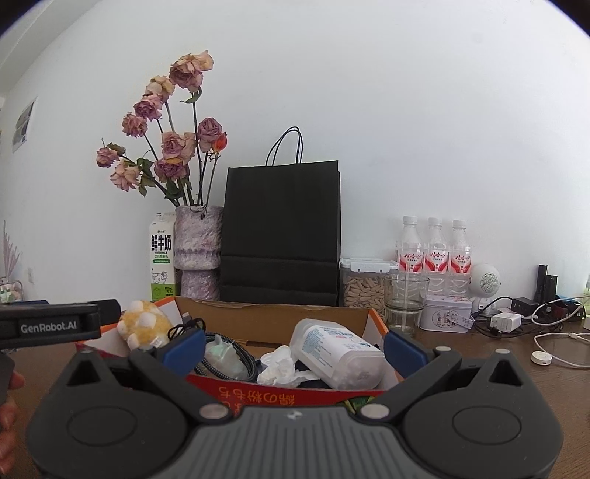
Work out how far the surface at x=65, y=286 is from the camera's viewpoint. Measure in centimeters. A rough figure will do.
Roughly 89 cm.

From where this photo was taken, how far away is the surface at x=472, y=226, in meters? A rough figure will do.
Roughly 0.56 m.

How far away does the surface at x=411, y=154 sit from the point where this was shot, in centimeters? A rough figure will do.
Roughly 57 cm.

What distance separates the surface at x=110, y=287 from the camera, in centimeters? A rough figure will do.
Roughly 81 cm.

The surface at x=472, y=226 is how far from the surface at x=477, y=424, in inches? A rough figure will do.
Roughly 26 in.

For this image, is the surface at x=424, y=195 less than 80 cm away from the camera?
Yep.

